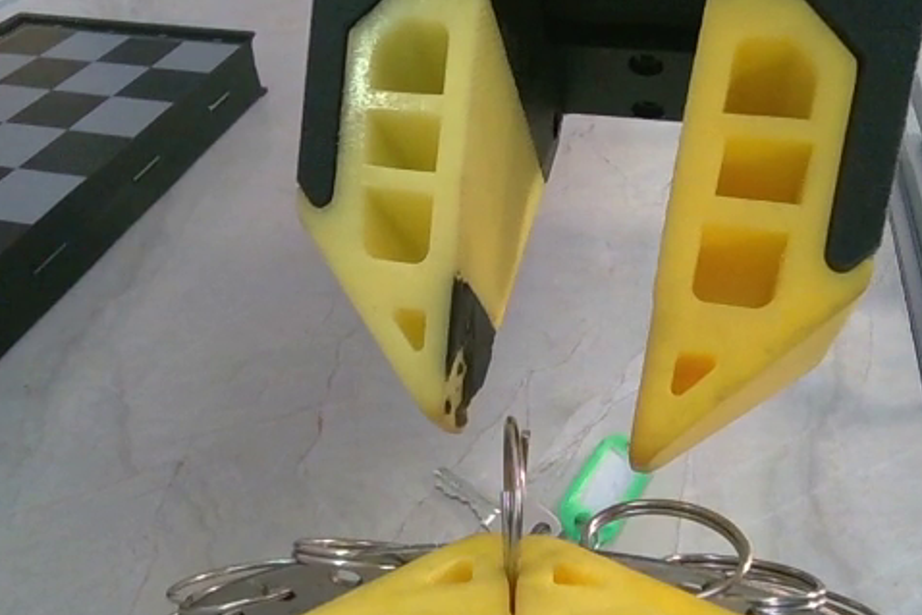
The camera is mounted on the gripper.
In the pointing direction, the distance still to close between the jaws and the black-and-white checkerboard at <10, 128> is 13.2 inches.
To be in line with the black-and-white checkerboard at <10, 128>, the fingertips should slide 10.5 inches to the left.
